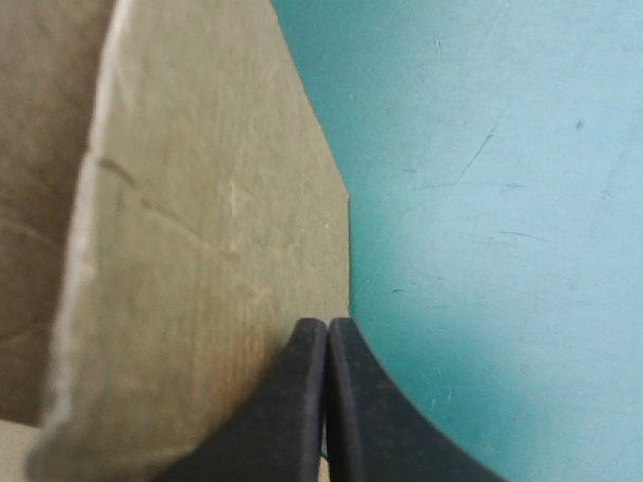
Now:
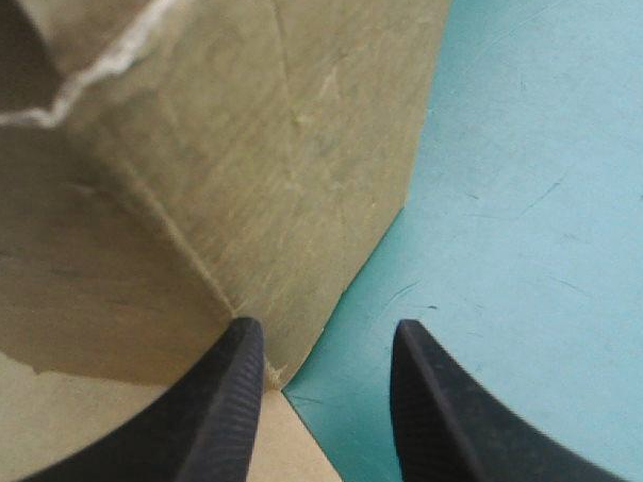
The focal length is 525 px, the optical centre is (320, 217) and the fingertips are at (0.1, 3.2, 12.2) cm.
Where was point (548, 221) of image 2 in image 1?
[489, 176]
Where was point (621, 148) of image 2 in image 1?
[547, 81]
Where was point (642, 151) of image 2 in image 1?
[569, 78]
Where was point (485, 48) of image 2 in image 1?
[392, 13]
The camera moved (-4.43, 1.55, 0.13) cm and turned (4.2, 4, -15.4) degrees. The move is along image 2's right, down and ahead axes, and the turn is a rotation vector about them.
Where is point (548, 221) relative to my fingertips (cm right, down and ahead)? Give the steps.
In image 1: (489, 176)
Lens distortion: small
Corrected for the turn = (489, 176) rotated by (-4.2, -4, 15.4) degrees = (449, 255)
Parallax in x = 449 - 548 = -99 px
Pixels from centre = 449 - 320 = 129 px
Depth = (focal length * move right - pixels from centre * move ahead) / parallax = (525 * (-4.43) - 129 * 0.13) / (-99) = (-2325.75 - 16.77) / (-99) = -2342.52 / (-99) = 23.7 cm
Right of the camera = (x - centre x) * depth / focal length = (548 - 320) * 23.7 / 525 = 10.3 cm
Down from the camera = (y - centre y) * depth / focal length = (221 - 217) * 23.7 / 525 = 0.2 cm
From the fingertips = (right, down, depth) - fingertips = (10.3, 0.2, 23.7) - (0.1, 3.2, 12.2) = (10.2, -3.0, 11.5) cm
Is that point where the fingertips would close? no
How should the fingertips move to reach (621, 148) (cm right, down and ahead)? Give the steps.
In image 1: (547, 81)
Lens distortion: small
Corrected for the turn = (547, 81) rotated by (-4.2, -4, 15.4) degrees = (524, 182)
Parallax in x = 524 - 621 = -97 px
Pixels from centre = 524 - 320 = 204 px
Depth = (focal length * move right - pixels from centre * move ahead) / parallax = (525 * (-4.43) - 204 * 0.13) / (-97) = (-2325.75 - 26.52) / (-97) = -2352.27 / (-97) = 24.3 cm
Right of the camera = (x - centre x) * depth / focal length = (621 - 320) * 24.3 / 525 = 13.9 cm
Down from the camera = (y - centre y) * depth / focal length = (148 - 217) * 24.3 / 525 = -3.2 cm
From the fingertips = (right, down, depth) - fingertips = (13.9, -3.2, 24.3) - (0.1, 3.2, 12.2) = (13.8, -6.4, 12.1) cm
Is that point where the fingertips would close? no
